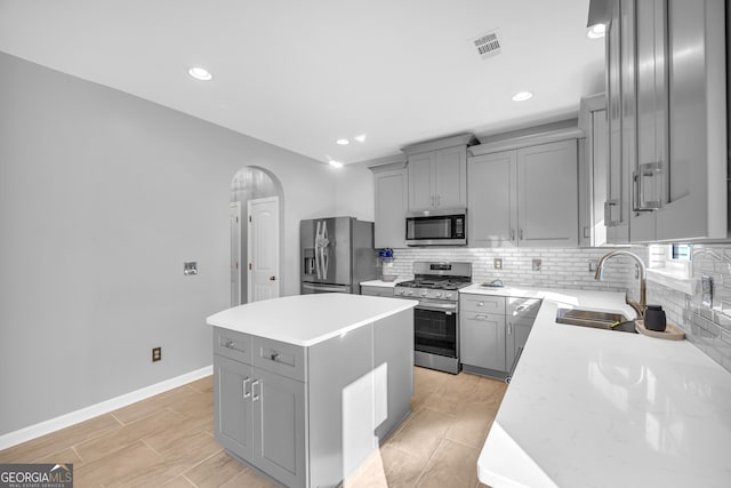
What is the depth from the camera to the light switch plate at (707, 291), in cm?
118.9
